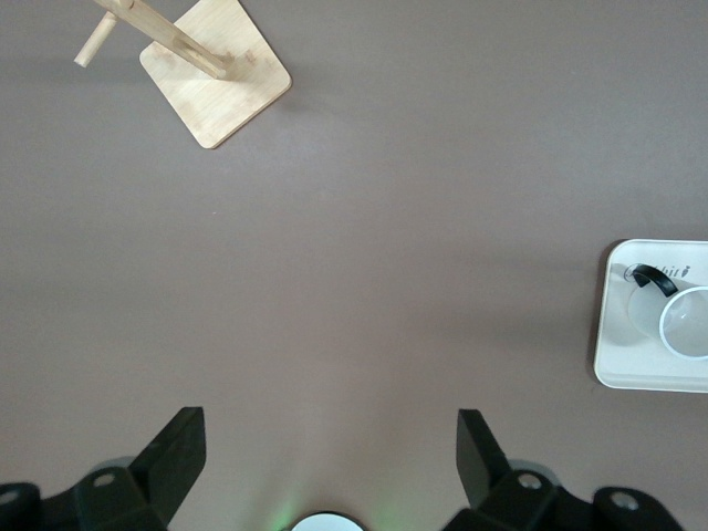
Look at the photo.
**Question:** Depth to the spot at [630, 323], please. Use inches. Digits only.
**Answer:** 24.3

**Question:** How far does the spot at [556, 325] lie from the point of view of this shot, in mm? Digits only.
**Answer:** 630

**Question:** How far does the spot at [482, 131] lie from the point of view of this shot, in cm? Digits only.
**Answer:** 58.9

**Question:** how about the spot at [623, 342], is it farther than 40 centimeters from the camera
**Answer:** Yes.

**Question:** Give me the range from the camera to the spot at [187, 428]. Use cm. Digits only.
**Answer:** 13.6

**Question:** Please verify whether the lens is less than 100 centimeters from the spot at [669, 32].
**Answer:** Yes.

